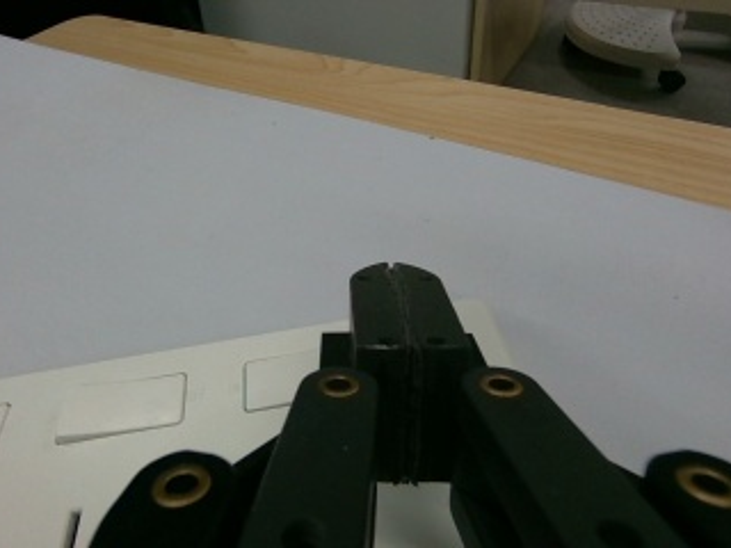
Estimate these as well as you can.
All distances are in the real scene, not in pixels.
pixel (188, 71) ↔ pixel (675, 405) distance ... 344 mm.
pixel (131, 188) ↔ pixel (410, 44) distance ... 1254 mm.
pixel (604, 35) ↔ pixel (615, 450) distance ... 1604 mm.
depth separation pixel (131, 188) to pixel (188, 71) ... 125 mm.
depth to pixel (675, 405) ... 133 mm.
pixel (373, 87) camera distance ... 307 mm.
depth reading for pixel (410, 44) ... 1314 mm.
